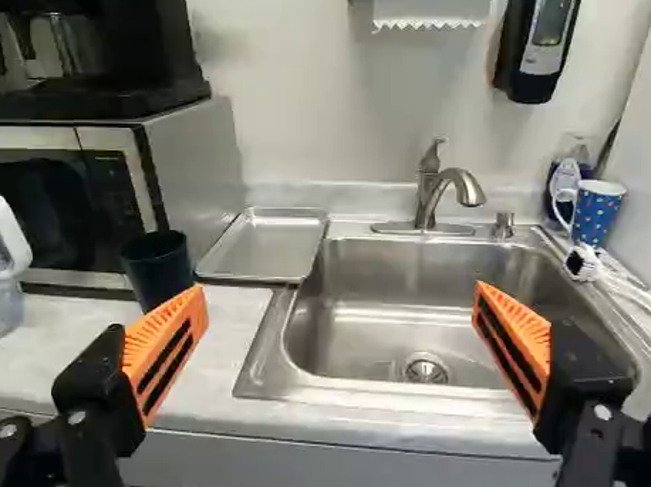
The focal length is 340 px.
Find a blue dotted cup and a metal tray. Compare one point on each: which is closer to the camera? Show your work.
Blue dotted cup: at (597, 205), depth ≈ 72.9 cm
Metal tray: at (269, 244), depth ≈ 80.2 cm
Depths: 72.9 < 80.2
Answer: blue dotted cup
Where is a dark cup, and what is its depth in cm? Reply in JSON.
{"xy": [155, 266], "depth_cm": 46.5}
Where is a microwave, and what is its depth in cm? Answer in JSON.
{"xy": [88, 186], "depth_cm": 53.0}
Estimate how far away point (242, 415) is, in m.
0.44
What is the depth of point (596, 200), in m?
0.73
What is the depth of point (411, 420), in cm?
42.9
